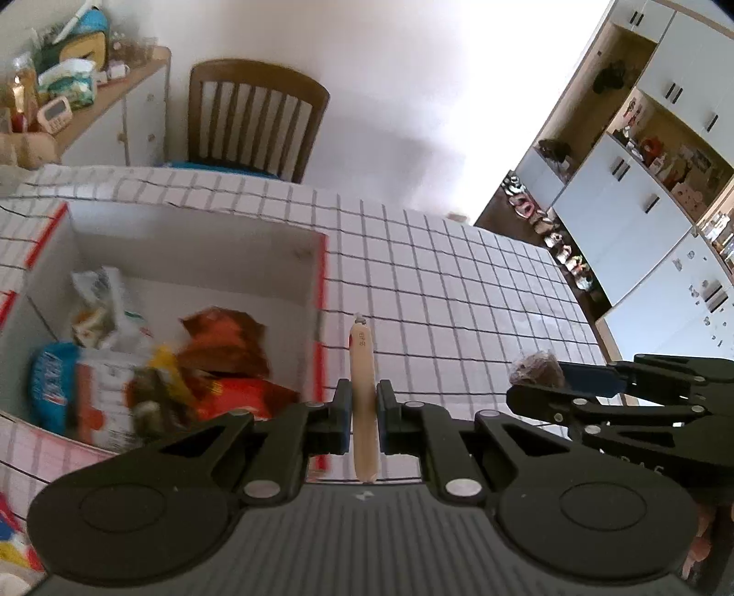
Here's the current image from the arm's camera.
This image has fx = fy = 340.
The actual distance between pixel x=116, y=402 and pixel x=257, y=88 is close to 944 mm.
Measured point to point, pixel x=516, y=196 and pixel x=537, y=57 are 1752 mm apart.
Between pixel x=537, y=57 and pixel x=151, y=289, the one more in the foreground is pixel x=151, y=289.
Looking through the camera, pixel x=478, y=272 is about 508 mm away.
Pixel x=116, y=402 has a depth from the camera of 209 mm.
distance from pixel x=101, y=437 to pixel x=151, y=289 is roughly 170 mm
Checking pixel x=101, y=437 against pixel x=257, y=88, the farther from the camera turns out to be pixel x=257, y=88.
